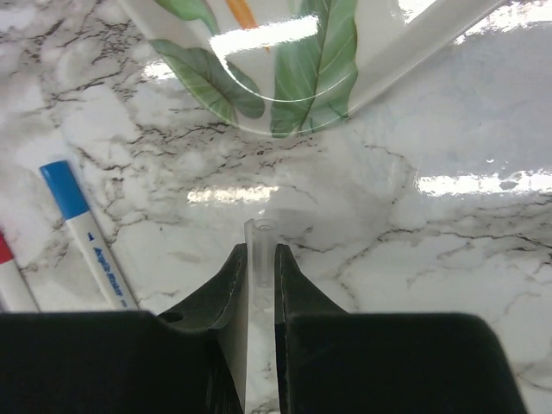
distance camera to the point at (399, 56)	11.9 cm
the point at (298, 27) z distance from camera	12.7 cm
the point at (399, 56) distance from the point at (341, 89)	2.3 cm
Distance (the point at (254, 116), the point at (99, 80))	8.3 cm
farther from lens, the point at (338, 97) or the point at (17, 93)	the point at (17, 93)
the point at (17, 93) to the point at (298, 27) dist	14.9 cm
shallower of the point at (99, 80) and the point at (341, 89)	the point at (341, 89)
